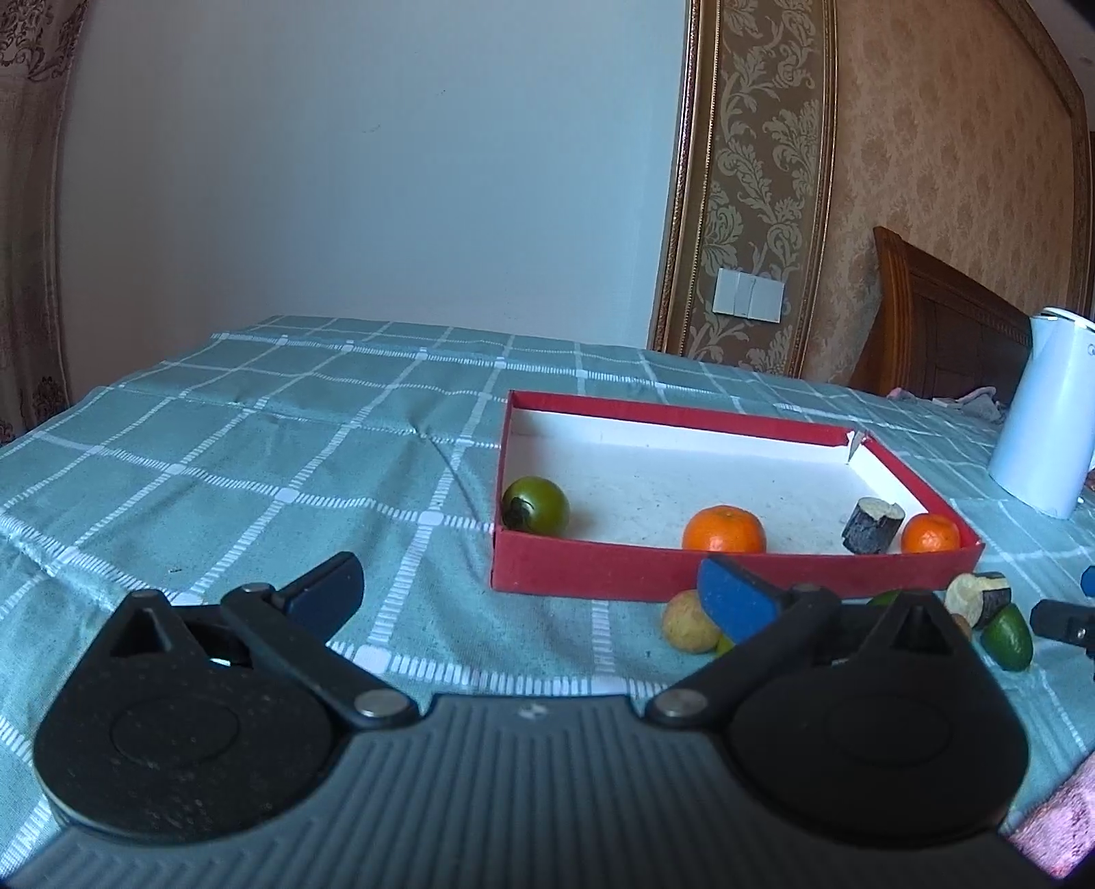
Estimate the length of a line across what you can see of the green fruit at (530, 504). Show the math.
Actual size ≈ 3.4 cm
Endpoints: (501, 500), (568, 510)
Apparent size = √((568 - 501)² + (510 - 500)²) = 68 px
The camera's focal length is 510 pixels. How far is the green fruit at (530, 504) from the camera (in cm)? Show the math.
Distance from the camera = focal length · actual size / apparent size = 510 · 3.4 / 68 = 25.5 cm
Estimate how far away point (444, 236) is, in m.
0.849
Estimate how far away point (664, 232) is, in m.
0.855
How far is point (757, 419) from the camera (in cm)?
39.4
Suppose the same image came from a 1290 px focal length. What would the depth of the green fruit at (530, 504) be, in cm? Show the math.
Distance from the camera = focal length · actual size / apparent size = 1290 · 3.4 / 68 = 64.5 cm
